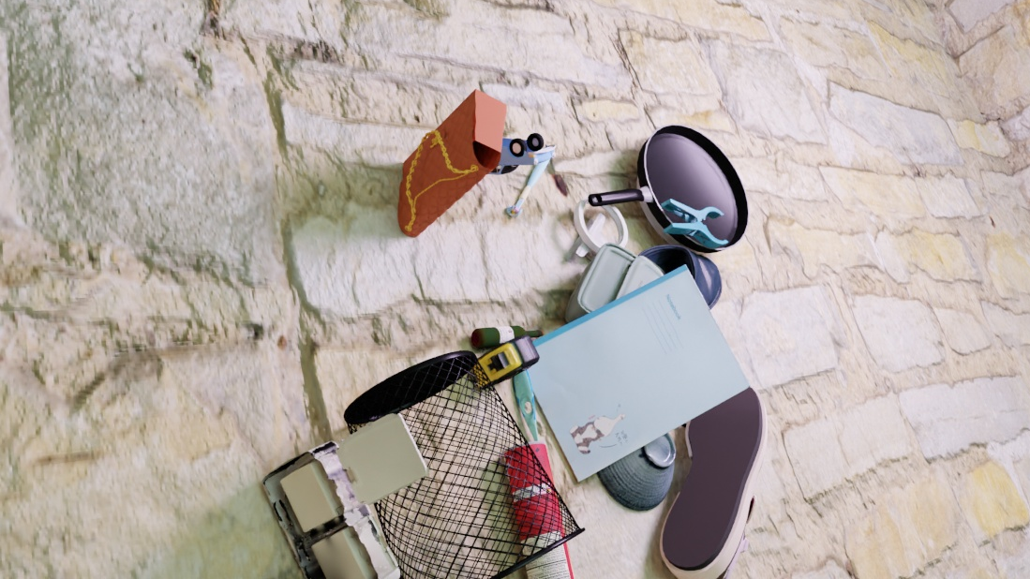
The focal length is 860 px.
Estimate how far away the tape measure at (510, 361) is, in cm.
102.1
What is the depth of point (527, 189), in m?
1.221
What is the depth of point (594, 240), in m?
1.237
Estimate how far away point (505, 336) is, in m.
1.056
